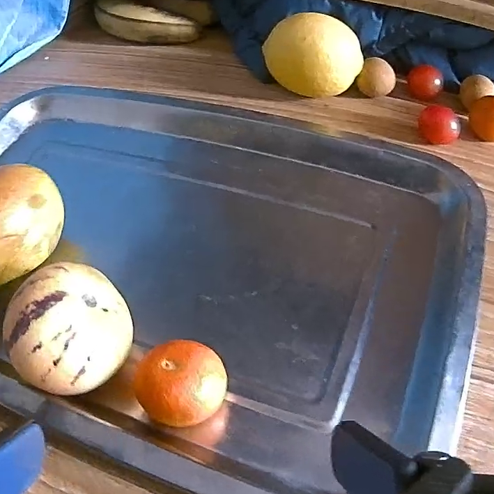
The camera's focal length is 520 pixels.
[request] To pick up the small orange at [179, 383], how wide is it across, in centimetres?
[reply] My estimate is 3.3 centimetres.
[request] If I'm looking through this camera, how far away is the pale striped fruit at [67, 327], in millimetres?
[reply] Roughly 177 millimetres from the viewpoint.
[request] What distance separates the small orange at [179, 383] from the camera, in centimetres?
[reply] It's about 17.9 centimetres away.
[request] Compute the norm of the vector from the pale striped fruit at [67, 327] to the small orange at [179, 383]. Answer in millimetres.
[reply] The distance is about 43 millimetres.
